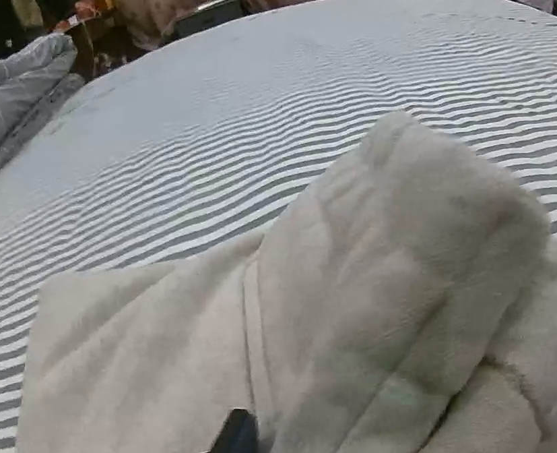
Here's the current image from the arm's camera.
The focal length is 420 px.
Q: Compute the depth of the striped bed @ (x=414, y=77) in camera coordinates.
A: It's about 50.7 centimetres away.
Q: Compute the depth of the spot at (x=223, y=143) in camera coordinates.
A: It's about 48.2 centimetres away.
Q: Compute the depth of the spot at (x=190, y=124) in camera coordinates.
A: It's about 57.3 centimetres away.
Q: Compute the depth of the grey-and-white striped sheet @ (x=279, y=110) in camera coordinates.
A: It's about 51.6 centimetres away.
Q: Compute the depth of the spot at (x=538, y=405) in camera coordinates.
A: It's about 6.4 centimetres away.
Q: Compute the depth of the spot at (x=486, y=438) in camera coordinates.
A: It's about 6.4 centimetres away.
